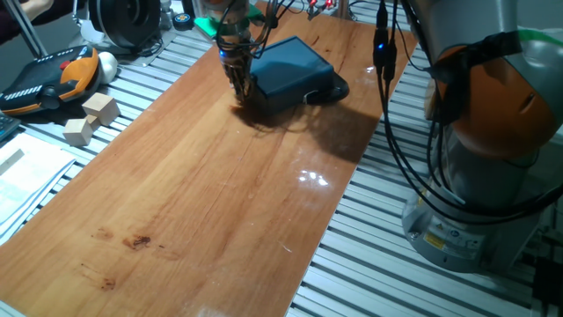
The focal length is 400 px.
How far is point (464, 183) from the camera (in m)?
0.667
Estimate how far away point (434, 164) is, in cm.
72.0
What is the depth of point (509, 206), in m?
0.659
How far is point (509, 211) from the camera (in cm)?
66.5
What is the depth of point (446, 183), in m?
0.685
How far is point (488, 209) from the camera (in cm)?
65.9
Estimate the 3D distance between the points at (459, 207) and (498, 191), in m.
0.064
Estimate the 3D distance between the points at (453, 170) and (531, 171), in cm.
11.6
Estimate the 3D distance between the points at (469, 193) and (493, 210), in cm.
4.7
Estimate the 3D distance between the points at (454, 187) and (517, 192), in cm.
9.6
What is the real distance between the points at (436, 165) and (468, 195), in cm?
7.7
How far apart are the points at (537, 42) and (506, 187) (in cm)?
22.6
